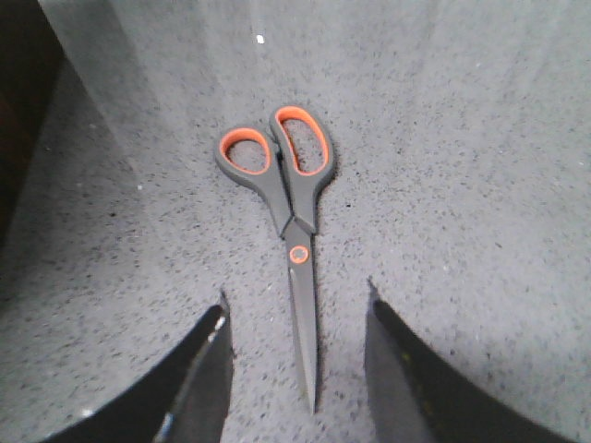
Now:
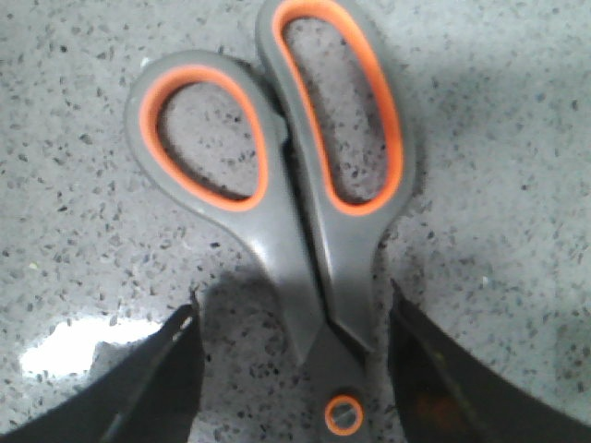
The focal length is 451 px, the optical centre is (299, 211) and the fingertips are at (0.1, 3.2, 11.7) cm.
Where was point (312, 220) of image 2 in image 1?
[288, 180]
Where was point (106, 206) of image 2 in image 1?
[213, 174]
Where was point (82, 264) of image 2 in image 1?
[201, 194]
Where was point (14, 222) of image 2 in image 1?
[174, 182]
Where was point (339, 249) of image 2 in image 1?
[299, 188]
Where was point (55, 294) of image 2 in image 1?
[190, 206]
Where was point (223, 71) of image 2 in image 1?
[254, 129]
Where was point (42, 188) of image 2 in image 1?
[186, 170]
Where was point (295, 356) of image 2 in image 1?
[278, 231]
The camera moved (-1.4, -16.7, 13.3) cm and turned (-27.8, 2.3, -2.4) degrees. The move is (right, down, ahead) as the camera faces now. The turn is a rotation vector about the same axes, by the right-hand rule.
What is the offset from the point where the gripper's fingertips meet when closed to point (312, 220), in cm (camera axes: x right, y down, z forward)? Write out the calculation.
Same point in image 1: (288, 180)
Lens distortion: small
With the camera's turn undone = (288, 180) rotated by (27.8, -2.3, 2.4) degrees = (273, -69)
Disparity in y = -69 - 220 = -289 px
Pixels from centre = -69 - 211 = -280 px
Depth = (focal length * move down - pixels from centre * move ahead) / disparity = (451 * (-16.7) - (-280) * 13.3) / (-289) = (-7531.7 - (-3724)) / (-289) = -3807.7 / (-289) = 13.2 cm
Right of the camera = (x - centre x) * depth / focal length = (312 - 299) * 13.2 / 451 = 0.4 cm
Down from the camera = (y - centre y) * depth / focal length = (220 - 211) * 13.2 / 451 = 0.3 cm
Offset = (right, down, depth) - fingertips = (0.4, 0.3, 13.2) - (0.1, 3.2, 11.7) = (0.3, -2.9, 1.5) cm
Would the fingertips close on that exact spot? no
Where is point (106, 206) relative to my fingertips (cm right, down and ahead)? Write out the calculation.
Same point in image 1: (213, 174)
Lens distortion: small
With the camera's turn undone = (213, 174) rotated by (27.8, -2.3, 2.4) degrees = (183, -83)
Disparity in y = -83 - 206 = -289 px
Pixels from centre = -83 - 211 = -294 px
Depth = (focal length * move down - pixels from centre * move ahead) / disparity = (451 * (-16.7) - (-294) * 13.3) / (-289) = (-7531.7 - (-3910.2)) / (-289) = -3621.5 / (-289) = 12.5 cm
Right of the camera = (x - centre x) * depth / focal length = (106 - 299) * 12.5 / 451 = -5.3 cm
Down from the camera = (y - centre y) * depth / focal length = (206 - 211) * 12.5 / 451 = -0.1 cm
Offset = (right, down, depth) - fingertips = (-5.3, -0.1, 12.5) - (0.1, 3.2, 11.7) = (-5.4, -3.3, 0.8) cm
Would the fingertips close on that exact spot? no
